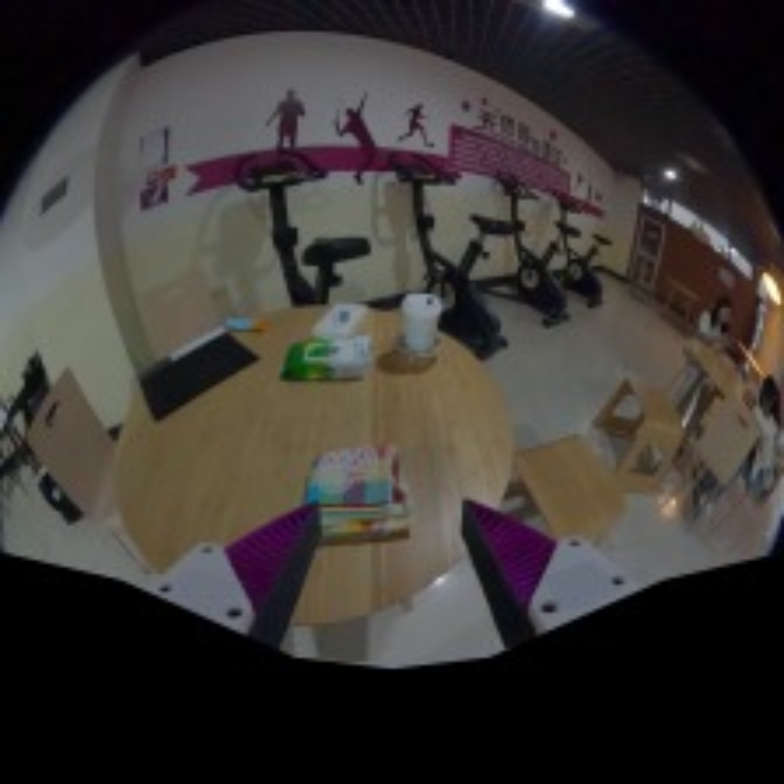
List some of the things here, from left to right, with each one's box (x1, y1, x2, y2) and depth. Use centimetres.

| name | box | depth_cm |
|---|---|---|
| black folder | [140, 332, 259, 420] | 62.4 |
| wooden chair | [140, 270, 220, 360] | 122.3 |
| black exercise bike | [234, 150, 371, 308] | 126.5 |
| green white wipes pack | [280, 336, 371, 382] | 67.4 |
| folded colorful cloth | [304, 444, 410, 539] | 40.1 |
| black exercise bike | [388, 154, 514, 360] | 232.8 |
| white paper cup | [402, 294, 441, 354] | 64.6 |
| black exercise bike | [476, 172, 570, 329] | 293.9 |
| wooden chair | [514, 434, 626, 542] | 83.1 |
| black exercise bike | [553, 192, 612, 308] | 362.5 |

